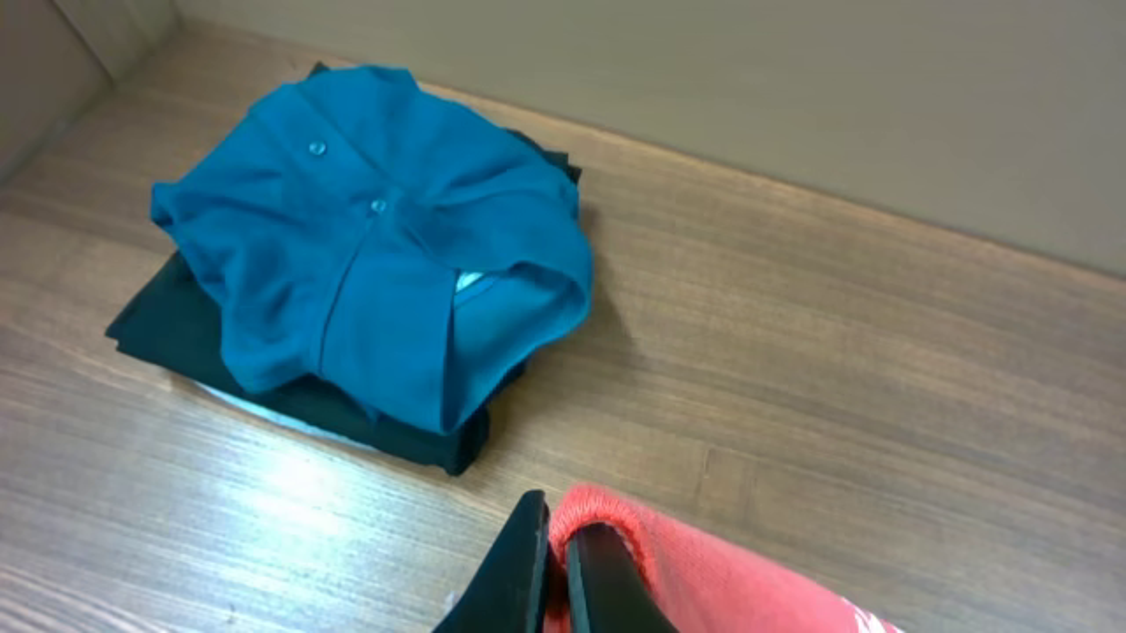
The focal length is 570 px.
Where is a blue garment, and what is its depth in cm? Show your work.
Pixel: (365, 192)
Opposite edges: (231, 368), (511, 137)
Span in pixels = √((511 - 231)² + (368 - 137)²) = 363 px
Real span ≈ 23.5 cm
Distance from the camera = focal length × real span / span in pixels = 570 × 23.5 / 363 = 36.9 cm
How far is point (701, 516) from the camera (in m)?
0.39
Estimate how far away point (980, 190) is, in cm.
49.2
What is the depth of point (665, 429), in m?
0.42
